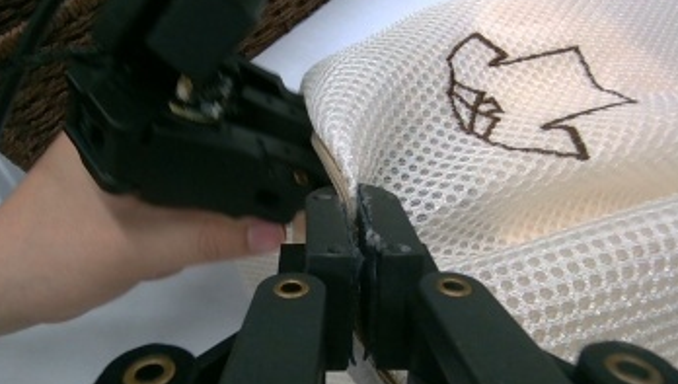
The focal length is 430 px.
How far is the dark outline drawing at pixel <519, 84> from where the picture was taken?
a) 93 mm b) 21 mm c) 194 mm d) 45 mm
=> c
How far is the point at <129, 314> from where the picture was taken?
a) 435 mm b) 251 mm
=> b
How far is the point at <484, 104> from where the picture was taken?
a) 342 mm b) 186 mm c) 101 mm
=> b
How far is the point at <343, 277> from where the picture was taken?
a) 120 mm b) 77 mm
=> b
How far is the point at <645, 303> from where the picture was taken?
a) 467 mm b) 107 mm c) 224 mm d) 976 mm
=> b
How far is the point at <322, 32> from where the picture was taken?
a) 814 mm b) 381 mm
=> b
